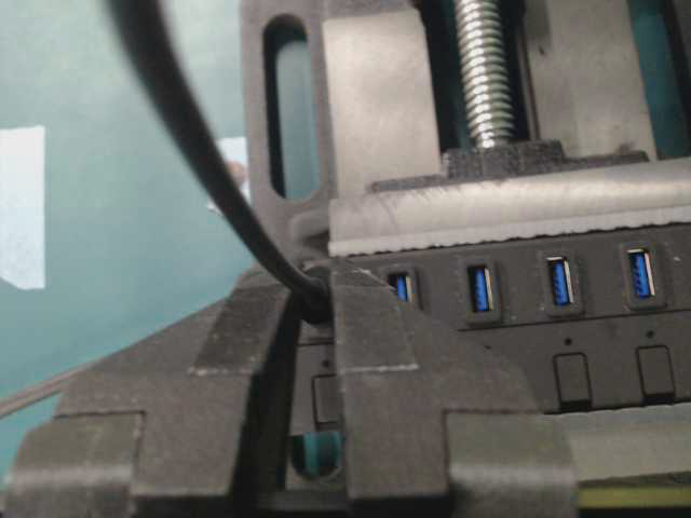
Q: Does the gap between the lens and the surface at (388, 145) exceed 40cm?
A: no
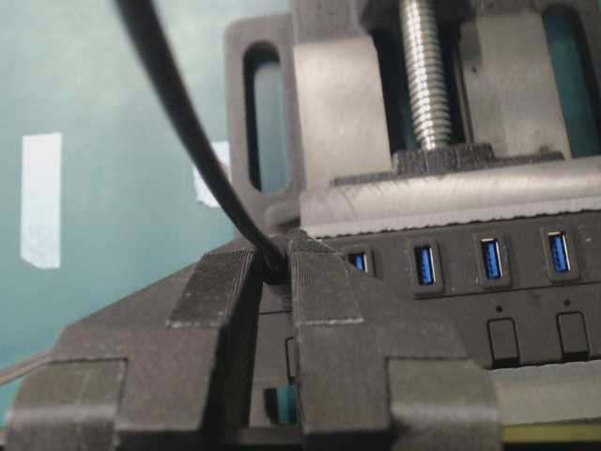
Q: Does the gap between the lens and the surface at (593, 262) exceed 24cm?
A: no
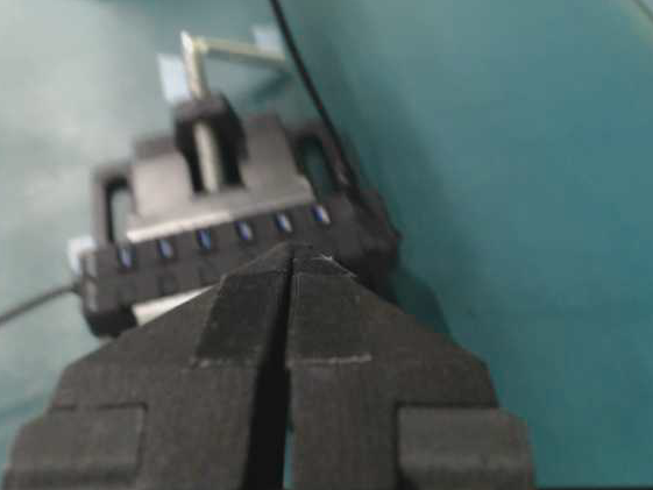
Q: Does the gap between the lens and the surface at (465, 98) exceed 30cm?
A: yes
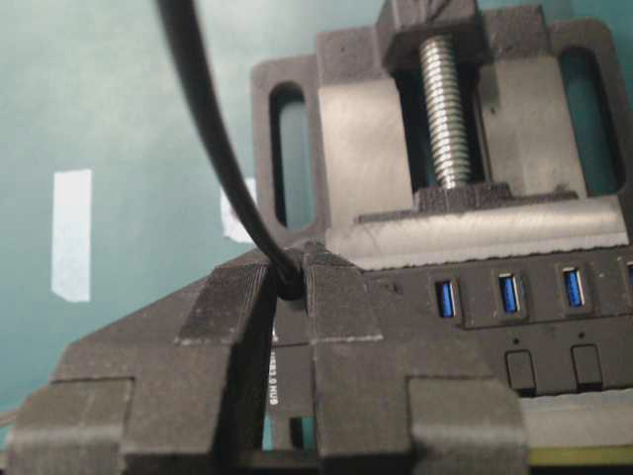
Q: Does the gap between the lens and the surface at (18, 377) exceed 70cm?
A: no
